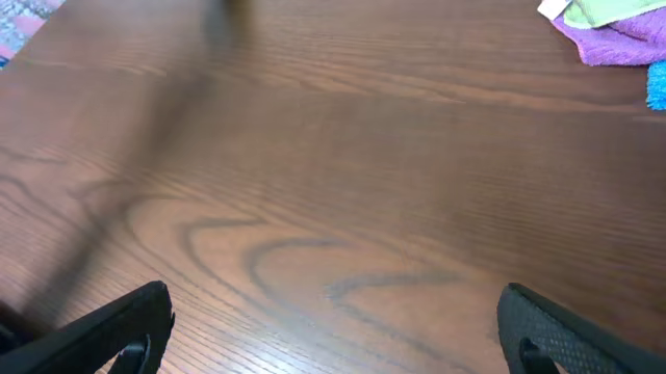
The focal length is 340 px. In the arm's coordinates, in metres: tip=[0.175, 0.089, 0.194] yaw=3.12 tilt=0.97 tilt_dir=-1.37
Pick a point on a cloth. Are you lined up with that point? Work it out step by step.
Cloth: at (660, 95)
Spot straight below the gripper: (408, 349)
Error right in the picture: about 0.234 m
Error up in the picture: about 0.193 m
Picture right, in the arm's axes = (cos(yaw), sin(yaw)) = (cos(3.12), sin(3.12)) = (-1.000, 0.022)
Picture up, in the arm's axes = (-sin(yaw), cos(yaw)) = (-0.022, -1.000)
Move = error right * picture right + error up * picture up = 0.234 * (-1.000, 0.022) + 0.193 * (-0.022, -1.000) = (-0.238, -0.188) m
New position = tip + move = (0.175, 0.089) + (-0.238, -0.188) = (-0.063, -0.099) m
Distance to move = sqrt((-0.238)^2 + (-0.188)^2) = 0.303 m
Lined up (within 0.02 m)? 0.303 >= 0.02, so no
